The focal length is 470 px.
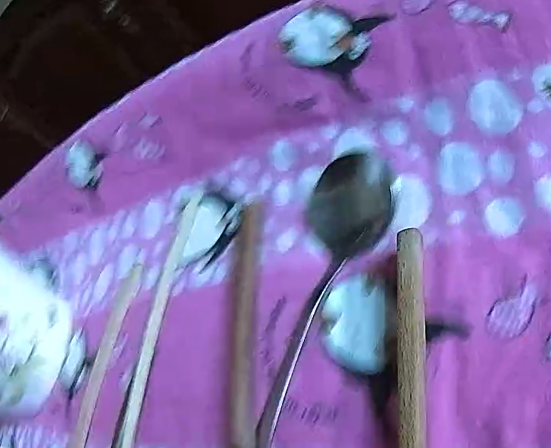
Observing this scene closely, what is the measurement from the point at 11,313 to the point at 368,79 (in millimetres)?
231

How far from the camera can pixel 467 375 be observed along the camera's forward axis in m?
0.121

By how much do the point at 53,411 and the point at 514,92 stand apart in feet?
0.954

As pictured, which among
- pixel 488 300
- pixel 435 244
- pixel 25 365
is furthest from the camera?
pixel 25 365

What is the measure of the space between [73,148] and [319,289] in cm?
24.4

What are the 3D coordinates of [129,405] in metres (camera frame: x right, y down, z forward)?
(-0.071, 0.077, 0.198)

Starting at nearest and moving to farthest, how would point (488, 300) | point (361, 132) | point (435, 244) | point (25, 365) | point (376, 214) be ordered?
point (488, 300) → point (435, 244) → point (376, 214) → point (361, 132) → point (25, 365)

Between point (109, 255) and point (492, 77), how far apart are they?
23.8 centimetres

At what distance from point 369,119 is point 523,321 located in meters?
0.109

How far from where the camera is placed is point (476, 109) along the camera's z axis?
16.5 centimetres

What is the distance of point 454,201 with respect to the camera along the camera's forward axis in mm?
158

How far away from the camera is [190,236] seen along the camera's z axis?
0.243m

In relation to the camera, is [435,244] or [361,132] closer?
[435,244]

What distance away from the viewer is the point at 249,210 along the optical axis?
22.0 centimetres

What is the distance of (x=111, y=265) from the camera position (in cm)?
28.2

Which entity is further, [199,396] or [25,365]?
[25,365]

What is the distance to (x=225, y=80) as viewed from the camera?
242mm

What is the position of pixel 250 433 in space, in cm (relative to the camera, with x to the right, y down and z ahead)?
(-1.1, 7.2, 15.3)

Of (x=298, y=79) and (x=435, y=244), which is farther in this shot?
(x=298, y=79)

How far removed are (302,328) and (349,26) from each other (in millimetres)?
136

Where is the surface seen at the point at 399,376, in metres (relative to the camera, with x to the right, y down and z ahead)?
(0.036, 0.044, 0.127)

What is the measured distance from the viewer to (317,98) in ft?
0.692

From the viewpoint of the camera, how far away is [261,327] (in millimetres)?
179
